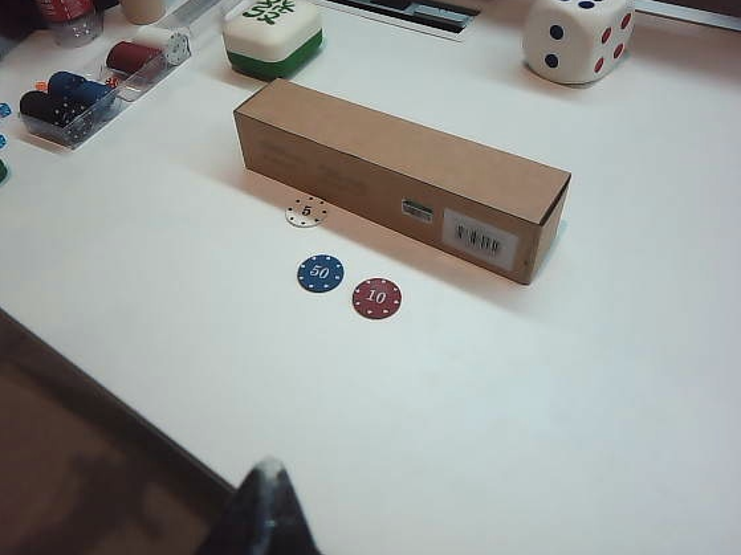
How long is a straight line from the fingertips to the rectangular box located at (408, 174)? (Unit: inches) Roughly is fine. Answer: around 15 inches
What is the fingertip distance to the barcode label located at (477, 237)? (Unit: inches) Roughly is fine. Answer: around 16 inches
left or right of the jaws: the red chip located at (378, 298) Answer: right
Distance from the jaw tips to the red chip located at (378, 298) along the approach axis? (Unit: inches) Roughly is fine. Answer: around 12 inches
Along the gripper's pointing direction, would the blue chip located at (318, 273) lie beyond a 20 inches advance? (Y/N) Answer: N
